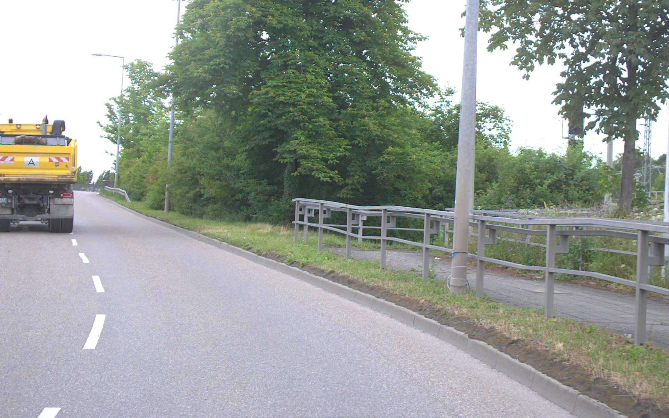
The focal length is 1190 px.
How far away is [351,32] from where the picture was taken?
115 feet

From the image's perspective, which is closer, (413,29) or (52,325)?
(52,325)

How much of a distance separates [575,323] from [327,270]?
7850 mm

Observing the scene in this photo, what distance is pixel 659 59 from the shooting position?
20156 mm

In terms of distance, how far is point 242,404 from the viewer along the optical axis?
8565mm

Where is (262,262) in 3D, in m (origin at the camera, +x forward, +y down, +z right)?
(23.88, 1.14, -1.39)

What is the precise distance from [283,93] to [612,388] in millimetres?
25882

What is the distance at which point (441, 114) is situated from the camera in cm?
4274

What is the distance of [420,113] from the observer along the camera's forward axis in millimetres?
36460

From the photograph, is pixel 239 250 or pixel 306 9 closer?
pixel 239 250

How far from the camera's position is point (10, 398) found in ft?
28.8

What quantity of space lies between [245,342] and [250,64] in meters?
23.2

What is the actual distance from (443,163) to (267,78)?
6608 mm

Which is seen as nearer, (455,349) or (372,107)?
(455,349)

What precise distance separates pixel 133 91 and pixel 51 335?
68.6 meters

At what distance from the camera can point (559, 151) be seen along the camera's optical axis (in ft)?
132

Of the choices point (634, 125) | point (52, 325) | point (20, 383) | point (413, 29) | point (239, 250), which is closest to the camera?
point (20, 383)

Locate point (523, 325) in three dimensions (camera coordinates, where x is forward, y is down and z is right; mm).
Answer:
(11427, 1153, 1830)

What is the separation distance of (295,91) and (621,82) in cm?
1363

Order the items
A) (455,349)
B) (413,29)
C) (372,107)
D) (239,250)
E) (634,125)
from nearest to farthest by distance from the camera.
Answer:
(455,349), (634,125), (239,250), (372,107), (413,29)

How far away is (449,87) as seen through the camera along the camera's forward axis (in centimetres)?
4287

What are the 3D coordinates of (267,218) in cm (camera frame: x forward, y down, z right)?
(3812, 44, -208)

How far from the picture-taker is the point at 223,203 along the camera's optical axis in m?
42.3
